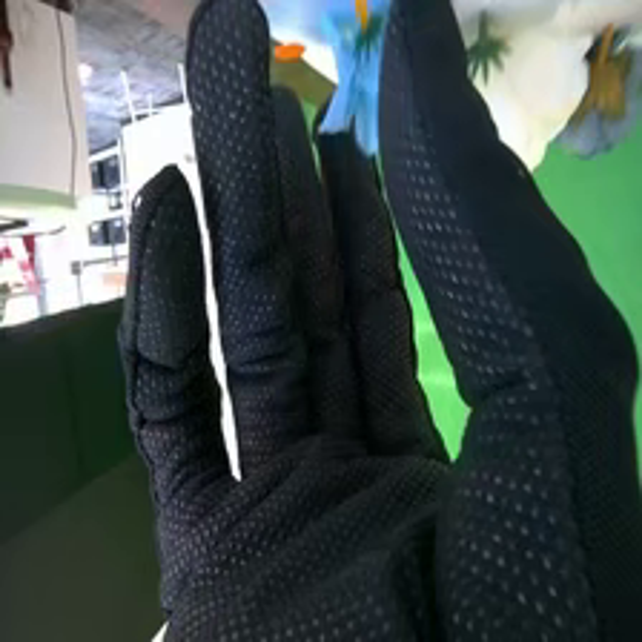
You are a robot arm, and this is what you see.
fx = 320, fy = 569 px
**Question:** How much distance separates the camera from the spot at (147, 531) in centimetres? Digits only.
**Answer:** 61.3

**Question:** How far is the spot at (133, 465) from the spot at (147, 531) in centimetres? Digits only.
**Answer:** 7.8

**Question:** What's the depth to the spot at (133, 465) in centimetres? Digits only.
**Answer:** 59.9

**Question:** how far between the spot at (113, 353) and the spot at (144, 502)
Report lengths in centimetres. Digits only.
**Answer:** 16.9

**Question:** How far does the spot at (113, 353) lie from the point of view of this shot in centimetres? Digits only.
**Answer:** 58.3

**Question:** Is the spot at (144, 502) more than 110 centimeters from where the picture was taken?
**Answer:** No.

